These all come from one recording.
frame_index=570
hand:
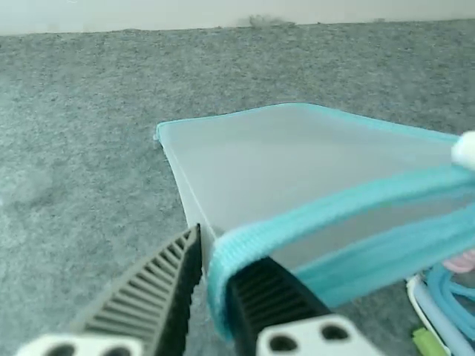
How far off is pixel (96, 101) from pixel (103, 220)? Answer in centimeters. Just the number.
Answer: 12.0
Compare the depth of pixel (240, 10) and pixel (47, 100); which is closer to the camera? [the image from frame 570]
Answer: pixel (47, 100)
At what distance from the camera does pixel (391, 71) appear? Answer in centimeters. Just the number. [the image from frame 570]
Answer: 30.1
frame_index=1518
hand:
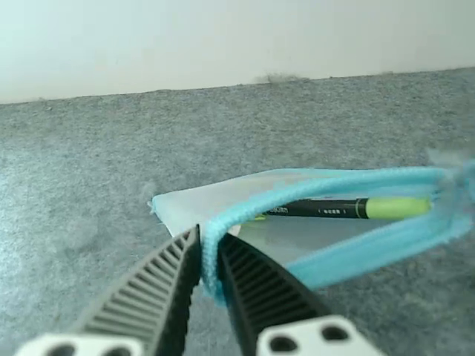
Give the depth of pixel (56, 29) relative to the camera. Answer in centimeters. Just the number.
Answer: 36.5
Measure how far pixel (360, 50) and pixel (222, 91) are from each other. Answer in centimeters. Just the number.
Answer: 16.6
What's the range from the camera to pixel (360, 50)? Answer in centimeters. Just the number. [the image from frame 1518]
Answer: 39.1
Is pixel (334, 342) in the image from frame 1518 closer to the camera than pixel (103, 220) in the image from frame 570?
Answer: Yep.
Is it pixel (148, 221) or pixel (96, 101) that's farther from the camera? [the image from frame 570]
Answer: pixel (96, 101)
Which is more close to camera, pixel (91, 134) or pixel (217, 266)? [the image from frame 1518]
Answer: pixel (217, 266)
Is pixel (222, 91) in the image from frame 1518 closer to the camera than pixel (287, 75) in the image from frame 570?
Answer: Nope.
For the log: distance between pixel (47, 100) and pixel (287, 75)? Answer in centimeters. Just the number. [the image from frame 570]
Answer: 21.3
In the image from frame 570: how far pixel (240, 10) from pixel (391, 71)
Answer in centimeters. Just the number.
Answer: 16.6
